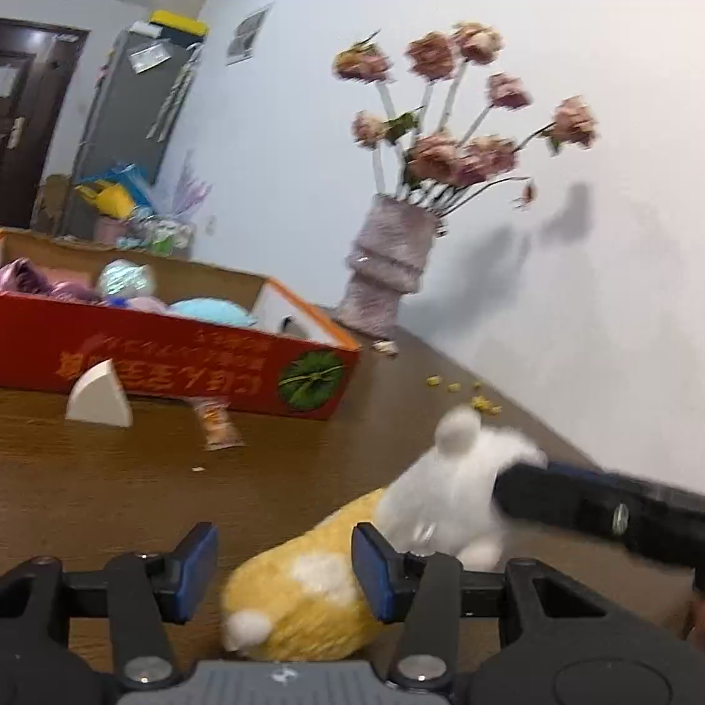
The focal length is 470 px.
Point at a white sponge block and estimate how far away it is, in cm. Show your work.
Pixel: (99, 399)
Edges: (98, 423), (107, 360)
Apparent span = √((107 - 98)² + (423 - 360)²) = 64 px
Actual span ≈ 4.2 cm
Distance = focal length × actual span / apparent span = 470 × 4.2 / 64 = 30.8 cm
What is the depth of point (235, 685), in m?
0.057
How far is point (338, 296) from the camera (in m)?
1.225
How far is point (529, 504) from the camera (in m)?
0.120
